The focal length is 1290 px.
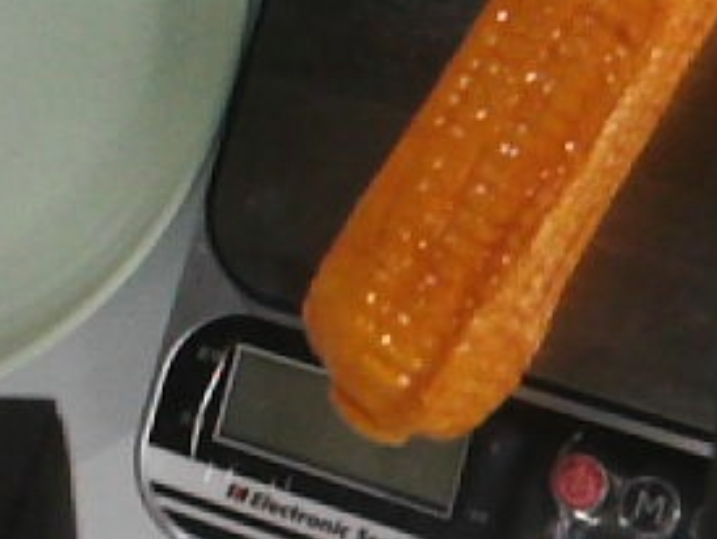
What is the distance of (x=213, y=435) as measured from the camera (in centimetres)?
28.8

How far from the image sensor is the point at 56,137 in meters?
0.32

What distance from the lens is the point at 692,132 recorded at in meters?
0.25

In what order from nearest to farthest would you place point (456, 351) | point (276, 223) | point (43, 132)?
point (456, 351) → point (276, 223) → point (43, 132)

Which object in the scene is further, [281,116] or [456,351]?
[281,116]

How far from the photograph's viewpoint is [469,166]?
0.733ft

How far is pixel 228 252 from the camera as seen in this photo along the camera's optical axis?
27.3 cm

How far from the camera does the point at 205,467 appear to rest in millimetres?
288

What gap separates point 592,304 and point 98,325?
0.415 ft

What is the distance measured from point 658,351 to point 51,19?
0.17m

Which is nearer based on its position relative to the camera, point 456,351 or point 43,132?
point 456,351

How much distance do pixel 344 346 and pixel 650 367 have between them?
0.214 ft

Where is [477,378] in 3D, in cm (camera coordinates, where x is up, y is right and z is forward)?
(-1.9, 2.1, 22.6)

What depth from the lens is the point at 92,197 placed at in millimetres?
310

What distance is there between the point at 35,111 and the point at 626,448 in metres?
0.16

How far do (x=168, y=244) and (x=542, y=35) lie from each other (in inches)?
4.97

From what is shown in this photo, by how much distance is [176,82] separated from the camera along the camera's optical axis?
30.1 cm

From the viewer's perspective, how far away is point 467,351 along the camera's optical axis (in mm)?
222

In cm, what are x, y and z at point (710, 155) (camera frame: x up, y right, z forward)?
(2.2, 6.9, 25.1)

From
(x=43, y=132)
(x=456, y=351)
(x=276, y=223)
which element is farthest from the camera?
(x=43, y=132)

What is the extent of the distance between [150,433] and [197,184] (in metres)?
0.06

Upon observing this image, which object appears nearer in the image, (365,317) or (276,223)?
(365,317)

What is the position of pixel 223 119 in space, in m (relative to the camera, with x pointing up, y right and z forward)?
(0.033, -0.030, 0.281)
